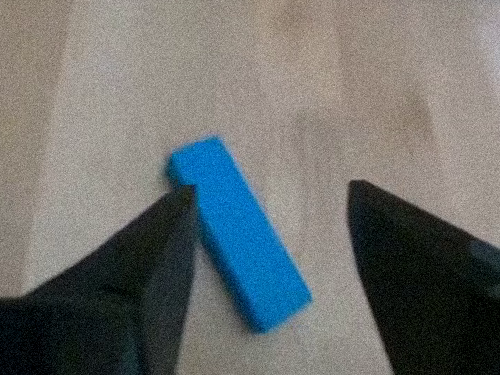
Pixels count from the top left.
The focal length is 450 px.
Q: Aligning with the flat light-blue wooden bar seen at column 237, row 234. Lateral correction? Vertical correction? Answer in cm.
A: 0.7 left, 4.5 down
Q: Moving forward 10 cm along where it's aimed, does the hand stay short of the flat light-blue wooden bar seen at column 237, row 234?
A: Nope
